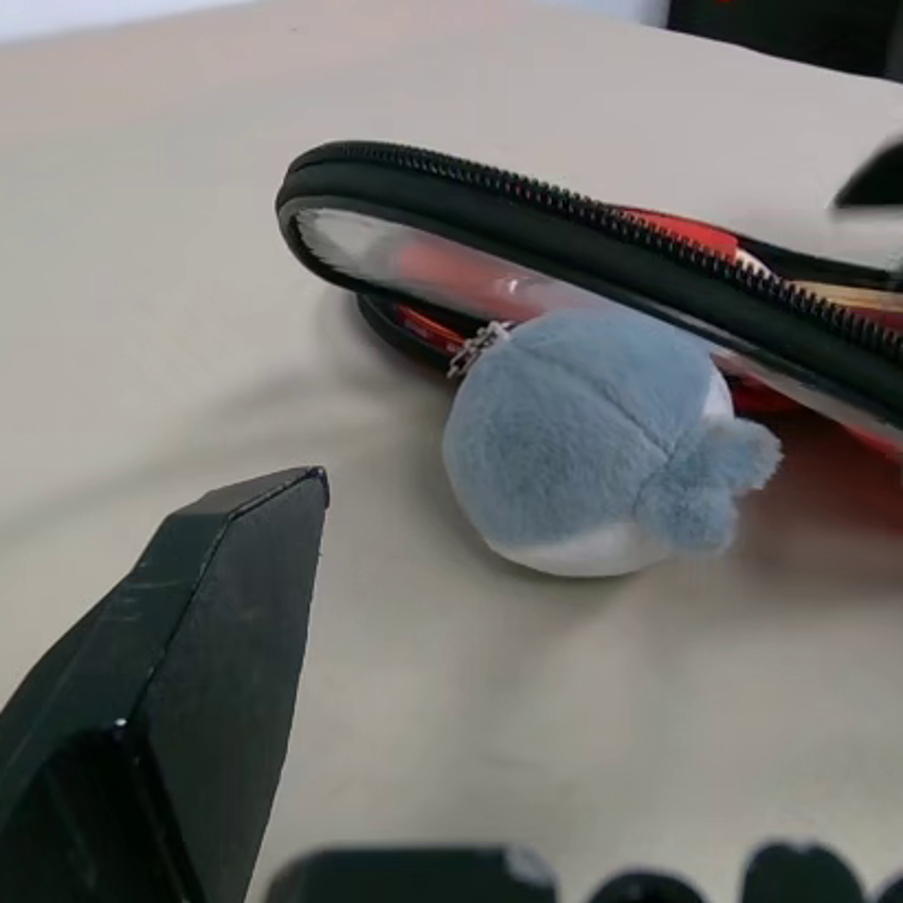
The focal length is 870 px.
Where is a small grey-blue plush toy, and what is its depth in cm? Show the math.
Location: (600, 455)
Edge pixels: (448, 475), (733, 410)
Span in the image = sqrt((733 - 448)^2 + (475 - 410)^2) = 292 px
Actual span: about 7.1 cm
Depth = focal length * actual span / span in the image = 870 * 7.1 / 292 = 21.2 cm
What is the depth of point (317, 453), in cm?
26.1
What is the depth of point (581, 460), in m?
0.198
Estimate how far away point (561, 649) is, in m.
0.209
